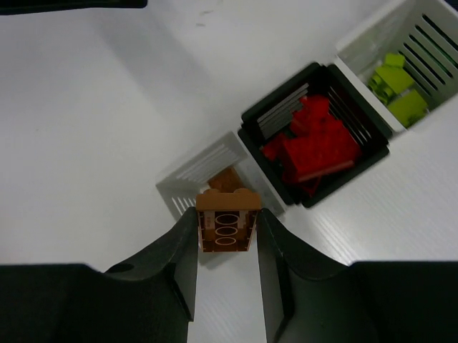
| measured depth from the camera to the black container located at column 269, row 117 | 236 mm. |
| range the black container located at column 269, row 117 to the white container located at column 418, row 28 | 137 mm. |
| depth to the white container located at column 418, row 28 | 222 mm. |
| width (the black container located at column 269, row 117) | 86 mm. |
